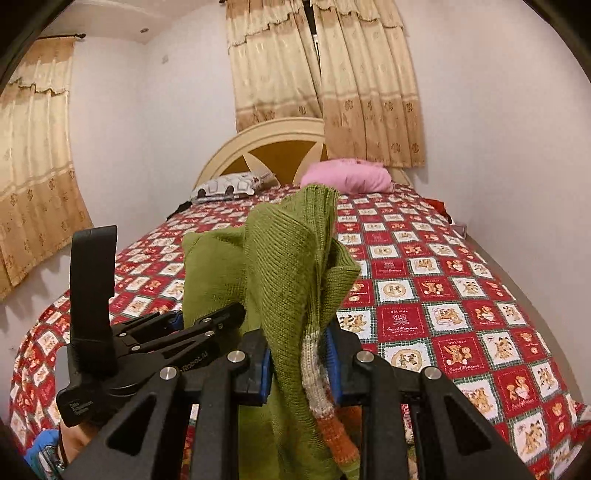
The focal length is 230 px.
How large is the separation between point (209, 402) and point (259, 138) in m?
1.883

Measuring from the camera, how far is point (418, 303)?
397 millimetres

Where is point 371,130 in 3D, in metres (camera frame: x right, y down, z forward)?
(0.550, -0.917, 1.441)

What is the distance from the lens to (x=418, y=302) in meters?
0.399

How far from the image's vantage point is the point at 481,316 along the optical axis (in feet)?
1.063

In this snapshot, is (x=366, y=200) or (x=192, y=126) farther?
(x=192, y=126)

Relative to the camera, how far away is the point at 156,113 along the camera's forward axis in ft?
5.466

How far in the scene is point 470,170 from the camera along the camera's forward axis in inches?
56.16

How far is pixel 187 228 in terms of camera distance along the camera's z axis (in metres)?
1.079

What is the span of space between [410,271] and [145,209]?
2368mm

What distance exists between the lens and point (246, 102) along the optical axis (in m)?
1.523

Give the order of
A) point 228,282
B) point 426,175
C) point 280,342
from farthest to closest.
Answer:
point 426,175 > point 228,282 > point 280,342

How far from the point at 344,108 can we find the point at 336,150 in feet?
1.118

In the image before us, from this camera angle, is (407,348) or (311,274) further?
(407,348)

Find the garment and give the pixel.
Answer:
(284, 266)

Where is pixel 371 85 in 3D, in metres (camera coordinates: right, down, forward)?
(0.555, -1.247, 1.275)

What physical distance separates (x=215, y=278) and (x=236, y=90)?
76.39 inches

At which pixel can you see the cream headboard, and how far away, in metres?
(281, 148), 1.647 metres

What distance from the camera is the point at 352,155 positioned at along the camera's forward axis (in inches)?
61.04
